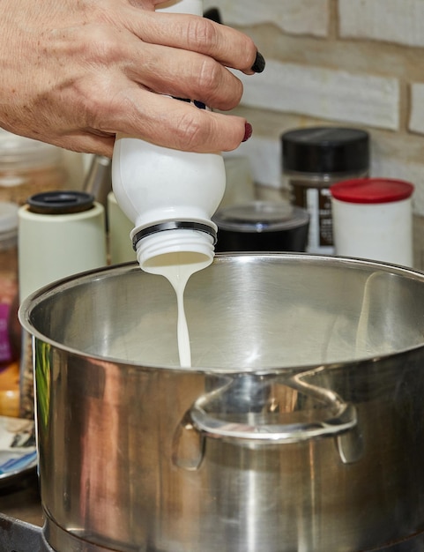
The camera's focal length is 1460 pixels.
Tell me how far into the scene the jar with red lid at (374, 220) sits, measured from the camera. -> 38.9 in
Tell me how far into the scene the red lid at (371, 190) sits, measured from the camera. -> 39.4 in
Tell me how far into the scene the spice jar at (322, 172) sits, measured from the camera. -> 42.1 in
